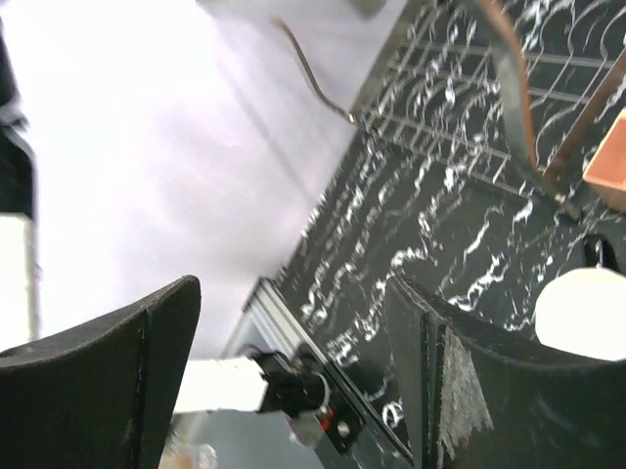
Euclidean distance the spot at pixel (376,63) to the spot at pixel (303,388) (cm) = 60.9
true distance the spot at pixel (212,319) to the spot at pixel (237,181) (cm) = 32.9
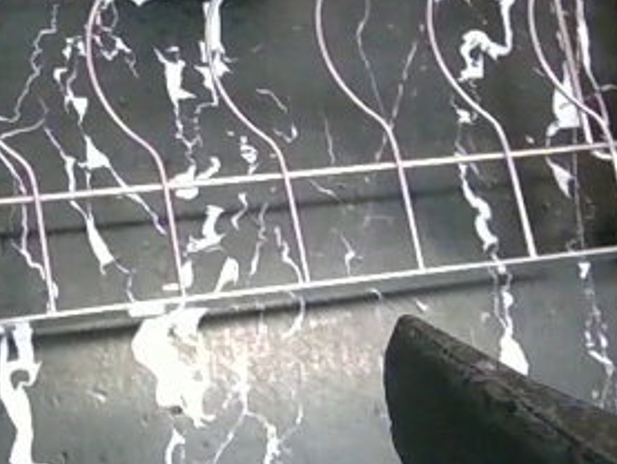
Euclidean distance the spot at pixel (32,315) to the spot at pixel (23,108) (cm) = 7.4
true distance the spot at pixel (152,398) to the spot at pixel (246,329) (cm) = 4.1
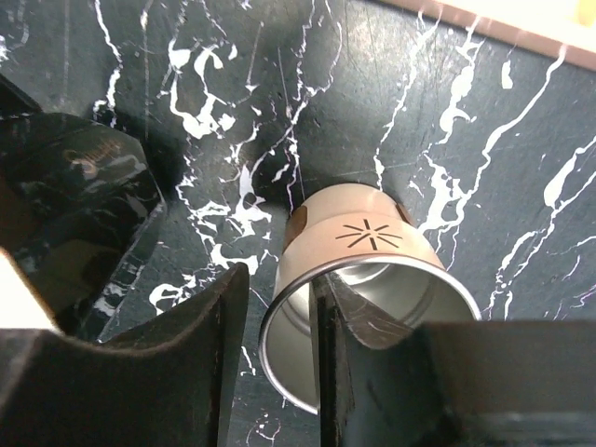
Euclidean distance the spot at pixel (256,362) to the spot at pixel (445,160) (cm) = 17.4
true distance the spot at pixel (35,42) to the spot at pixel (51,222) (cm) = 11.4
